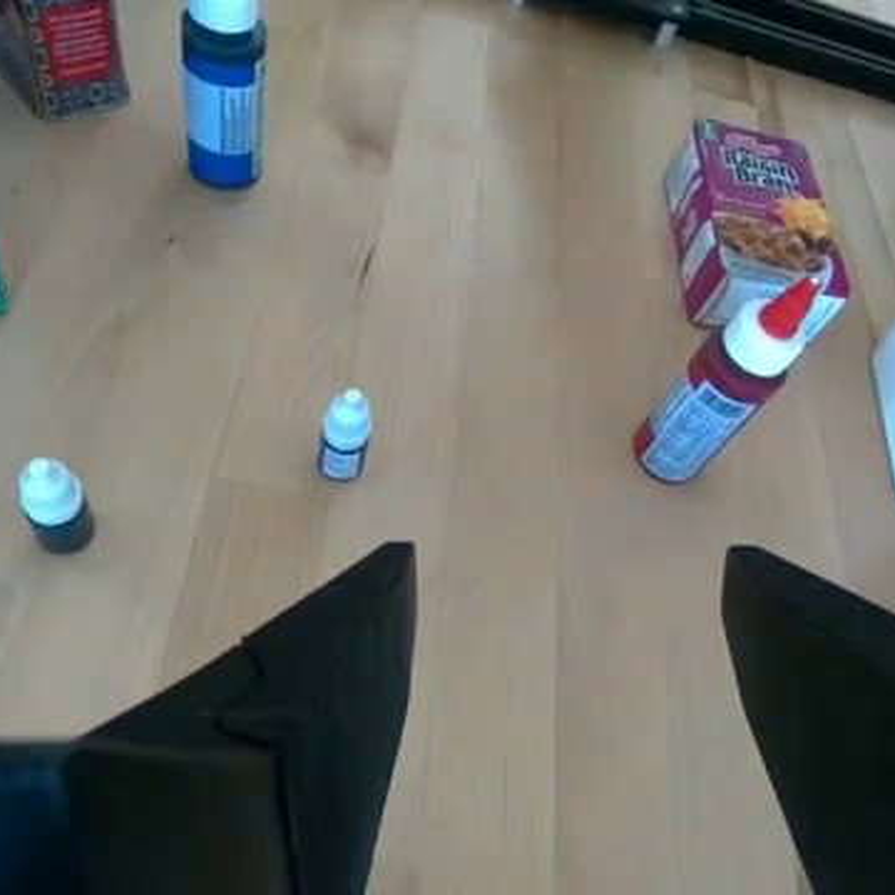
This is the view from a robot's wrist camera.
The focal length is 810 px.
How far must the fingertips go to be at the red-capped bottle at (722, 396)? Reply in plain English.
Around 8.8 in, I'd say.
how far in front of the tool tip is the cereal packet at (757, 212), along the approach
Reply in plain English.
Around 13.7 in to go.
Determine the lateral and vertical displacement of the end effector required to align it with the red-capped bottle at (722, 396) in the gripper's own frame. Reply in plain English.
Move 2.9 in to the right and 1.5 in down.
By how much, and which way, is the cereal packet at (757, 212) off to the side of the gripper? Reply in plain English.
4.8 in to the right, roughly.
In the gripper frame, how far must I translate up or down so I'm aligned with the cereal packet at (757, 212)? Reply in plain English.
That's 0.8 in up, gripper frame.
